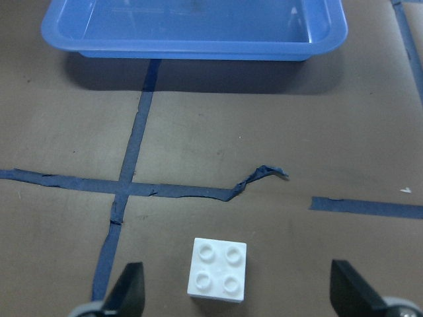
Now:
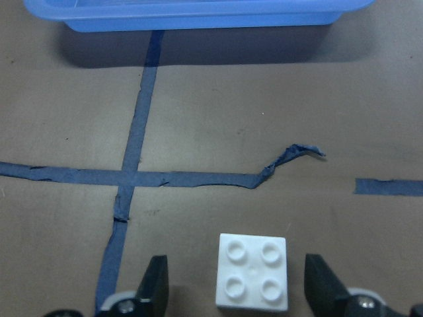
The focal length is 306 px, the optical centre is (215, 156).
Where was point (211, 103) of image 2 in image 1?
[197, 126]
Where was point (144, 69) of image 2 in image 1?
[142, 93]
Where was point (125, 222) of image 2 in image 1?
[120, 224]
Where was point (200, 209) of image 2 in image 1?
[182, 216]
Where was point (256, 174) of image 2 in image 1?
[230, 189]
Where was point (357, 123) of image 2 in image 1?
[318, 149]
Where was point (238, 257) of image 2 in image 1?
[207, 257]
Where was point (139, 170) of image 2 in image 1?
[133, 181]
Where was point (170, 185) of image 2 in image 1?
[158, 195]
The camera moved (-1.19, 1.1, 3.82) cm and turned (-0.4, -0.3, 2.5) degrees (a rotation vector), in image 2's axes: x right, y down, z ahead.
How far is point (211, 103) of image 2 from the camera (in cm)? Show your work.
Match in image 1: (197, 126)
Lens distortion: small
With the camera's turn undone = (197, 126) rotated by (0.4, 0.3, -2.5) degrees = (197, 125)
Shift in y = 125 - 103 = 22 px
Pixels from centre = 125 - 156 = -31 px
Depth = (focal length · move down - pixels from centre · move ahead) / shift = (306 · 1.1 - (-31) · 3.82) / 22 = (336.6 - (-118.42)) / 22 = 455.02 / 22 = 20.7 cm
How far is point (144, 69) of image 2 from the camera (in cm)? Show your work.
Match in image 1: (142, 93)
Lens distortion: small
With the camera's turn undone = (142, 93) rotated by (0.4, 0.3, -2.5) degrees = (141, 94)
Shift in y = 94 - 69 = 25 px
Pixels from centre = 94 - 156 = -62 px
Depth = (focal length · move down - pixels from centre · move ahead) / shift = (306 · 1.1 - (-62) · 3.82) / 25 = (336.6 - (-236.84)) / 25 = 573.44 / 25 = 22.9 cm
